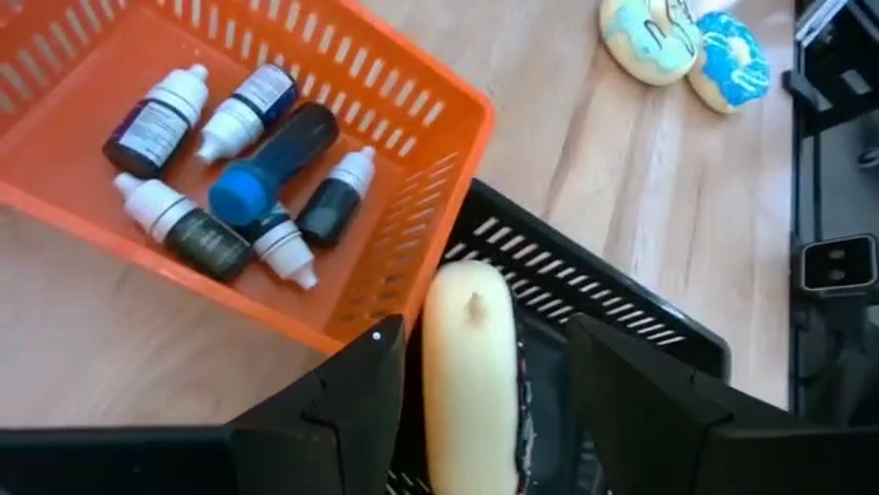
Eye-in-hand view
Question: Which way along the image's horizontal axis does the cap at x=239, y=198 need to go to meet the orange basket at x=89, y=50? Pick left or right.
[A] right
[B] left
Answer: [B] left

Question: Is the donut at x=651, y=36 farther from or closer to the camera than the orange basket at x=89, y=50? State which.
[A] closer
[B] farther
Answer: [B] farther

Question: When the donut at x=651, y=36 is moved over to the small bottle at x=142, y=145, does it end up farther from the camera or closer to it?
[A] farther
[B] closer
Answer: [B] closer

Question: From the viewpoint of the camera, is the cap at x=239, y=198 to the right or left of the donut at x=651, y=36?
[A] left
[B] right
Answer: [A] left

Question: Relative to the small bottle at x=142, y=145, is the gripper on the right?
[A] Yes
[B] No
Answer: [A] Yes

